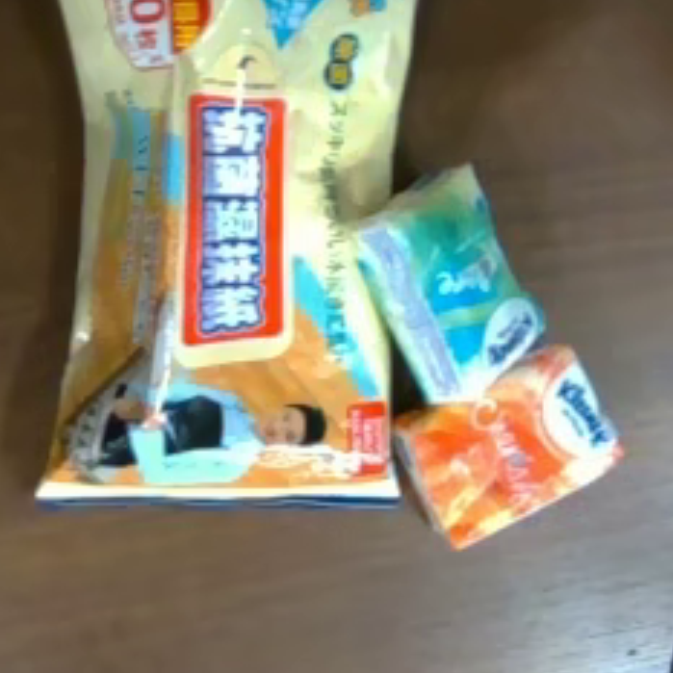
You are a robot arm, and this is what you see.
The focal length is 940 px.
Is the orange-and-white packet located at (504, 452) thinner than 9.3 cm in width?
yes
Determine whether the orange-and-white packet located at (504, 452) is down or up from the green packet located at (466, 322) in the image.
down
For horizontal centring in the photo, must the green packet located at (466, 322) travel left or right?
left
